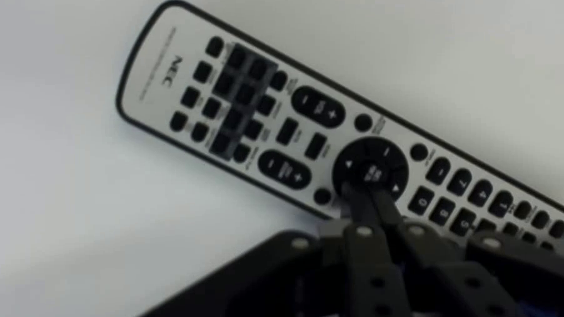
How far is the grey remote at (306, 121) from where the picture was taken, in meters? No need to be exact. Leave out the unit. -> 0.17
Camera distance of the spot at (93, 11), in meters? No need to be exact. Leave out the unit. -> 0.18
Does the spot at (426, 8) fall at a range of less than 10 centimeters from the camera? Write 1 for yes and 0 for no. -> 0
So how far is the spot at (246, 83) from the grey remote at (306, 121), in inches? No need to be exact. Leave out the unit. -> 1
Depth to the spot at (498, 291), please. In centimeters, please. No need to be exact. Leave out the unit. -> 10
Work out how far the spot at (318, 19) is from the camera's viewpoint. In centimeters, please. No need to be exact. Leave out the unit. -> 19
